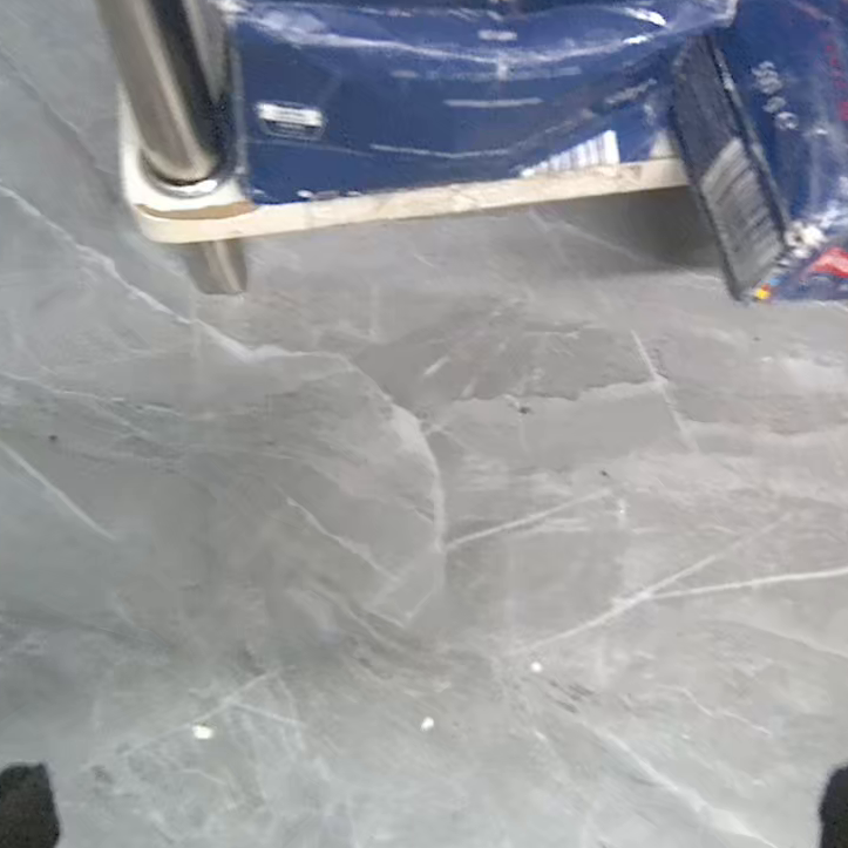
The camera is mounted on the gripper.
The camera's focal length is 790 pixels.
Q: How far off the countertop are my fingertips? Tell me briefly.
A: The drop is 6.6 inches.
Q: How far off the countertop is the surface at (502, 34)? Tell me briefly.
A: It's 5.1 inches up.
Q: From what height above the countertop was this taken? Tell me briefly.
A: It's 10.7 inches up.
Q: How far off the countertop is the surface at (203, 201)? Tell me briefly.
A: It's 2.6 inches up.
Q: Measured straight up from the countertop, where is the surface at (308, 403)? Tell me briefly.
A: Its height is 0.0 inches.
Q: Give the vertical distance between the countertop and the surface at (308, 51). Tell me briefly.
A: It's 5.1 inches up.
